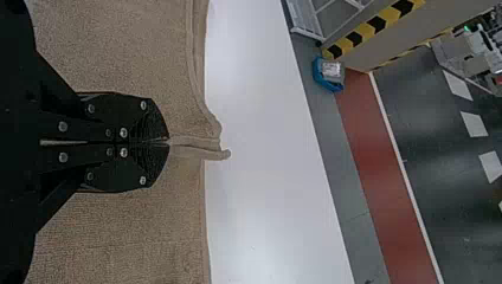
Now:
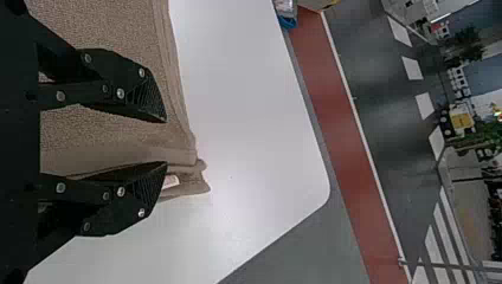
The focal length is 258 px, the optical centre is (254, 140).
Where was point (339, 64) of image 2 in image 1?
[387, 123]
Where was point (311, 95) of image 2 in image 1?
[356, 157]
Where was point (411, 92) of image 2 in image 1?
[473, 151]
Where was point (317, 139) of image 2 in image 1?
[361, 206]
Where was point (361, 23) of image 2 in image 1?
[413, 78]
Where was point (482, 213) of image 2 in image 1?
out of view
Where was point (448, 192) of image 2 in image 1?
out of view
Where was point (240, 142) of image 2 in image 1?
out of view
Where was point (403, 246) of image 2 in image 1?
out of view
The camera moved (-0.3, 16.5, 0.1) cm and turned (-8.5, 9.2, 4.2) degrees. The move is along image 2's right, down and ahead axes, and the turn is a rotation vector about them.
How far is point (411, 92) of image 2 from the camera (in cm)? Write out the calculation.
Match in image 1: (473, 151)
Lens distortion: small
With the camera's turn undone = (473, 151) rotated by (8.5, -9.2, -4.2) degrees = (410, 100)
Disparity in y = 100 - 92 = 8 px, too small to triangulate
Estimated depth ≈ 554.4 cm
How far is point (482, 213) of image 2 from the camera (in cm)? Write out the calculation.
Match in image 1: out of view, so can't triangulate
Estimated depth ≈ 796.1 cm
